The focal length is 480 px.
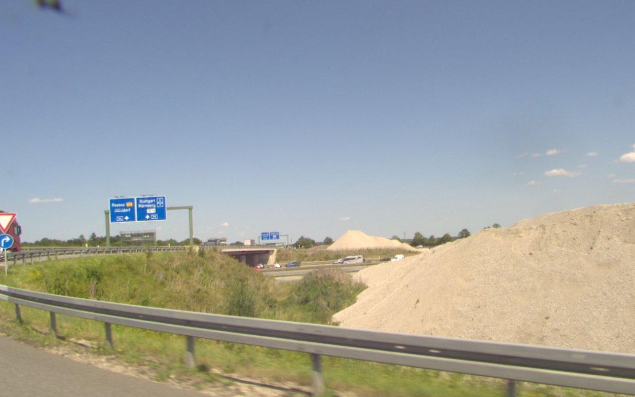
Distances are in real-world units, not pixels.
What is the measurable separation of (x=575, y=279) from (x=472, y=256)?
777 centimetres

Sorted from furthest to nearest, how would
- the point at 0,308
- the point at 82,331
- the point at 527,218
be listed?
1. the point at 527,218
2. the point at 0,308
3. the point at 82,331

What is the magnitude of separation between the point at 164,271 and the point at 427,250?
93.8 ft

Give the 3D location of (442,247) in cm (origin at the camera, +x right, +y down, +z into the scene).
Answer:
(1126, 421, 4338)

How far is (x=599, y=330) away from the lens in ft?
73.9

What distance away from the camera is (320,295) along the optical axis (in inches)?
2234

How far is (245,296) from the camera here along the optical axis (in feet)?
134

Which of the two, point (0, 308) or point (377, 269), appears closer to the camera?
point (0, 308)

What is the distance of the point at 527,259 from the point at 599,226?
4.44 metres

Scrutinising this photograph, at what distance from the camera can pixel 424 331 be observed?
2863 cm

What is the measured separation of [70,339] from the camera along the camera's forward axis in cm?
801

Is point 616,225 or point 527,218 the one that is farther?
point 527,218

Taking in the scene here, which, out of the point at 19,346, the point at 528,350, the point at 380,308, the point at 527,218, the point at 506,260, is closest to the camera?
the point at 19,346

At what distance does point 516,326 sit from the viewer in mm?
25002

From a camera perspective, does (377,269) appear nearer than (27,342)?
No

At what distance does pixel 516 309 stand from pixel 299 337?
55.3ft

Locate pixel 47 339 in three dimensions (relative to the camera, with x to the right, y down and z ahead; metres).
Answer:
(-4.55, 2.28, 7.93)

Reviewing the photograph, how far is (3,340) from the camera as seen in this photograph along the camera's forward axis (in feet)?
25.8

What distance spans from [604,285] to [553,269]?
2.94 m

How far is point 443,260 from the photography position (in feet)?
118

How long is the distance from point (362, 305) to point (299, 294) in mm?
22677

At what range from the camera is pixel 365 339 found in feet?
106

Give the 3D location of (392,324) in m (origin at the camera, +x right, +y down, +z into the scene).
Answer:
(4.99, 7.96, 31.36)
